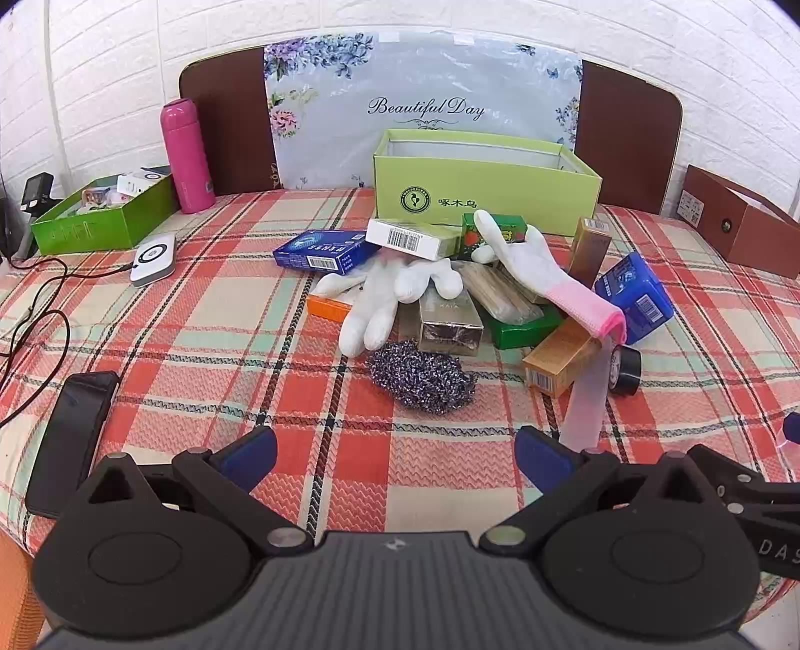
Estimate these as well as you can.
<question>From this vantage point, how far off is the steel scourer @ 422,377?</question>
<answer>Roughly 23.1 centimeters.</answer>
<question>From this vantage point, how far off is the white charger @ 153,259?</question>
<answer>Roughly 37.4 centimeters.</answer>
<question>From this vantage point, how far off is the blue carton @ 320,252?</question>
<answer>Roughly 33.2 centimeters.</answer>
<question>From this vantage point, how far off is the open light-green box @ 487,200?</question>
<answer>Roughly 40.9 centimeters.</answer>
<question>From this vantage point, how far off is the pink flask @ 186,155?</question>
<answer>Roughly 46.4 centimeters.</answer>
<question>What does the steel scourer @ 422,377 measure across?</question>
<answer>Looks like 3.9 centimeters.</answer>
